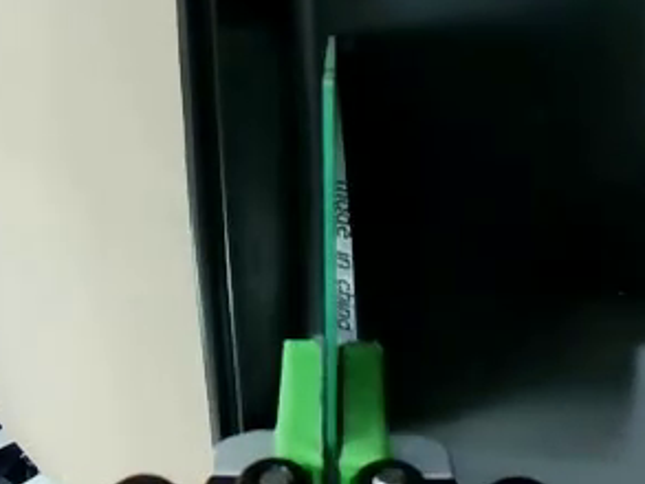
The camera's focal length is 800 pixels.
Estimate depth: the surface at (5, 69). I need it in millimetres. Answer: ~349 millimetres.
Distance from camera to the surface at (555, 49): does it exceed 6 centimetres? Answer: Yes.
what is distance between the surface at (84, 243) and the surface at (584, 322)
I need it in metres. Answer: ~0.238 metres.
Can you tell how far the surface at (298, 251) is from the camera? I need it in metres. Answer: ~0.211 metres.
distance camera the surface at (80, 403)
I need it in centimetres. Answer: ~41.3 centimetres.
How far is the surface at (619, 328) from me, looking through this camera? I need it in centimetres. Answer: ~15.1 centimetres.
